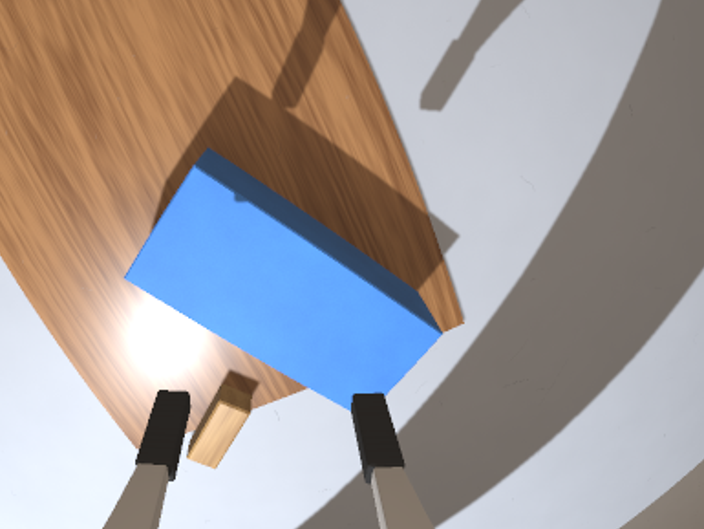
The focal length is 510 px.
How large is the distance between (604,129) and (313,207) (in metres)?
0.172

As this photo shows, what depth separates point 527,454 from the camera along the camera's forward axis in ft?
1.127

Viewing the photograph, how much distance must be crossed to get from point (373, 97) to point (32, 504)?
37.4 cm

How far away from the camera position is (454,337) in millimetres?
293

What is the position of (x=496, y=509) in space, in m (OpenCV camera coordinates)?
(0.121, 0.194, 0.364)

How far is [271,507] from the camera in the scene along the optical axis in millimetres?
327

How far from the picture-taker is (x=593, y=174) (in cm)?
26.8

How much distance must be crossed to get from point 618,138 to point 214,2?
229 mm

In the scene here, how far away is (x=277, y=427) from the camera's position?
0.300m

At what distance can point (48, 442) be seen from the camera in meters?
0.282

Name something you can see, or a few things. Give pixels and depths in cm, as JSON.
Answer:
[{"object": "block", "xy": [282, 286], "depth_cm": 21.0}]

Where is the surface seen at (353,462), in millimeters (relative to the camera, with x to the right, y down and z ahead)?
(4, 131, 320)

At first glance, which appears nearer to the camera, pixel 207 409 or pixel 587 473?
pixel 207 409

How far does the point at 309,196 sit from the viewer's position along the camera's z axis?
9.70 inches

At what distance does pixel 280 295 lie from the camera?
8.34 inches

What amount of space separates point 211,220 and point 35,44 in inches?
5.16
